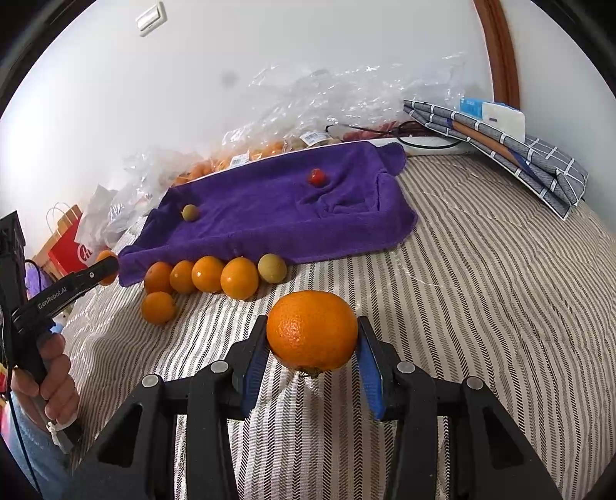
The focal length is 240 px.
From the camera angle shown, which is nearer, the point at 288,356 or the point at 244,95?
the point at 288,356

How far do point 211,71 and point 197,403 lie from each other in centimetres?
61.1

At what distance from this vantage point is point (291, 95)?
1.356 ft

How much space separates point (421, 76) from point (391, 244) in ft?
1.462

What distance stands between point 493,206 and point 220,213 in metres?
0.352

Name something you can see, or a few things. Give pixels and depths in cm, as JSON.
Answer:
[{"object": "purple towel", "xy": [269, 215], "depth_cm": 27.5}, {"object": "striped bed cover", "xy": [481, 277], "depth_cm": 14.8}, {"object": "greenish-yellow fruit", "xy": [272, 267], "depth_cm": 18.7}]

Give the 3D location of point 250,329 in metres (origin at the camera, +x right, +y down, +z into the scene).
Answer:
(-0.047, 0.051, 0.169)

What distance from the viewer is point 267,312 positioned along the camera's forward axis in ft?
0.579

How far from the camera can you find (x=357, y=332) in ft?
0.345

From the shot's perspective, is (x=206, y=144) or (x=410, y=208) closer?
(x=410, y=208)

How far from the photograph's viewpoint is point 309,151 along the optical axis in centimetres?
33.5

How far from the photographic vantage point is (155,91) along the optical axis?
1.271 feet

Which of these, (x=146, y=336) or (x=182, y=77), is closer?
(x=146, y=336)

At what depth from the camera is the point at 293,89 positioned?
407 mm

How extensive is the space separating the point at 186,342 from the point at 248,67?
0.541 m

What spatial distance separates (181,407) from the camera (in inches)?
2.46

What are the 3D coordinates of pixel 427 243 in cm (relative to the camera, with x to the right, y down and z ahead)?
(9.9, -1.6, 18.9)

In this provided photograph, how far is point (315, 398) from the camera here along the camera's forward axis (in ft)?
0.394
